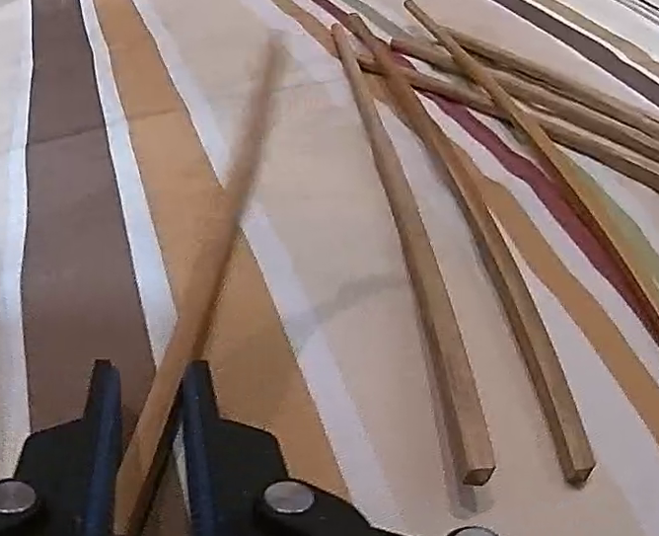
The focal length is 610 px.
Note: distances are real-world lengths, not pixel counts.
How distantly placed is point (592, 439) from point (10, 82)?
266 millimetres

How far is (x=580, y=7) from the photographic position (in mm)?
387

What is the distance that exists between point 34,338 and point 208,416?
0.061 meters

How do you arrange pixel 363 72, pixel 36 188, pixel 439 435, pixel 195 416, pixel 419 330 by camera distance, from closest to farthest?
pixel 195 416, pixel 439 435, pixel 419 330, pixel 36 188, pixel 363 72

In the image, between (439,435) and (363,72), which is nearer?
(439,435)

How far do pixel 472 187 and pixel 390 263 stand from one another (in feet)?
0.155

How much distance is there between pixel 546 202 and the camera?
0.651 feet

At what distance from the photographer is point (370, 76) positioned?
0.853 feet

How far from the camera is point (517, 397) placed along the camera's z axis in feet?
0.462

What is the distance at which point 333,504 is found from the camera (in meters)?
0.082

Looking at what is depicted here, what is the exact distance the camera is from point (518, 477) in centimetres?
12.5

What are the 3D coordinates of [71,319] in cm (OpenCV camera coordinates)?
(-6.4, 1.4, 14.2)

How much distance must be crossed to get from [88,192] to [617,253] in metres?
0.171

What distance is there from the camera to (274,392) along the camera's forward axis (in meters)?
0.135

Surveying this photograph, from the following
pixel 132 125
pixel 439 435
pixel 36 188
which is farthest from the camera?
pixel 132 125

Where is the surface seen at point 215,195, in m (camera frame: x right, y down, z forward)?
(-0.035, -0.022, 0.186)

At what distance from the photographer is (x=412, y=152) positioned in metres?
0.215

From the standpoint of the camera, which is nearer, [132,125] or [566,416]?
[566,416]

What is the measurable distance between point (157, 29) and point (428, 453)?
256 mm

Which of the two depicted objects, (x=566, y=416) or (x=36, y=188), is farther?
(x=36, y=188)

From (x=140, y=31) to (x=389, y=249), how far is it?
7.91 inches

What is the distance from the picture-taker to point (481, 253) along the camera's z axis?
17.7cm

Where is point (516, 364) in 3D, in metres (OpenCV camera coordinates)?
(0.048, 0.024, 0.148)
